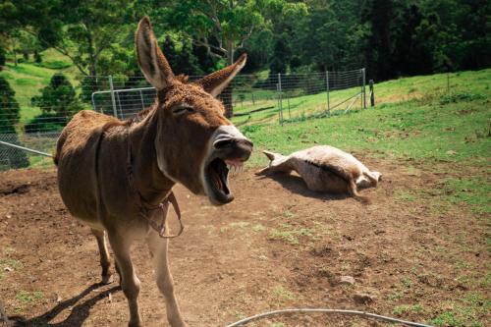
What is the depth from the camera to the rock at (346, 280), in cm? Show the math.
Edges: (339, 278), (355, 281)
Real span across the line of sight ≈ 16.9 cm
Apparent span = √((355 − 339)² + (281 − 278)²) = 16 px
Focal length ≈ 360 px
Depth = focal length × real span / apparent span = 360 × 16.9 / 16 = 380.2 cm
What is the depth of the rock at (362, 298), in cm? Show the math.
Edges: (352, 298), (373, 298)
Real span across the line of sight ≈ 19.7 cm
Apparent span = 373 − 352 = 21 px
Depth = focal length × real span / apparent span = 360 × 19.7 / 21 = 337.7 cm
